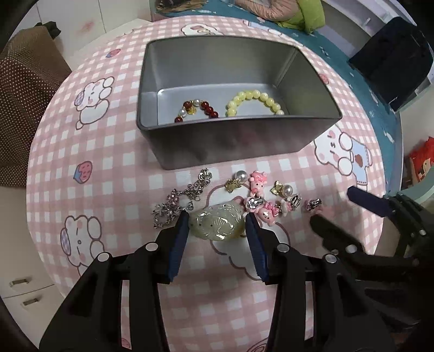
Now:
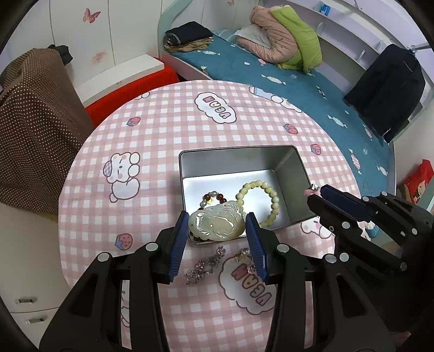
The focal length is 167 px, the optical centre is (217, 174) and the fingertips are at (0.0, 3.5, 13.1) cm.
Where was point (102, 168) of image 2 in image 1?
[74, 100]
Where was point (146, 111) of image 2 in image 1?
[127, 43]
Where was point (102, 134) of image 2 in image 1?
[79, 72]
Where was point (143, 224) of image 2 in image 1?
[107, 146]
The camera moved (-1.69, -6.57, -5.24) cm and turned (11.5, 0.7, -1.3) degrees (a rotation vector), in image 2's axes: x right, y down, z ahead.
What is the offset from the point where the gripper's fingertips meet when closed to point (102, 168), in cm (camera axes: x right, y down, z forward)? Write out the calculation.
Match in image 1: (74, 100)
Lens distortion: too large to triangulate
Estimated depth ≈ 21.4 cm
Right of the camera ≈ -17.7 cm
Down from the camera ≈ -0.8 cm
Offset = (right, down, depth) − fingertips = (-17.7, -0.8, 21.4) − (0.0, 3.5, 13.1) = (-17.7, -4.3, 8.3) cm
Between the fingers? no
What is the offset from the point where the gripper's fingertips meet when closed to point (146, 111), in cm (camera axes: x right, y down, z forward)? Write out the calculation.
Match in image 1: (127, 43)
Lens distortion: too large to triangulate
Estimated depth ≈ 27.4 cm
Right of the camera ≈ -13.2 cm
Down from the camera ≈ -11.7 cm
Offset = (right, down, depth) − fingertips = (-13.2, -11.7, 27.4) − (0.0, 3.5, 13.1) = (-13.2, -15.2, 14.3) cm
Between the fingers? no
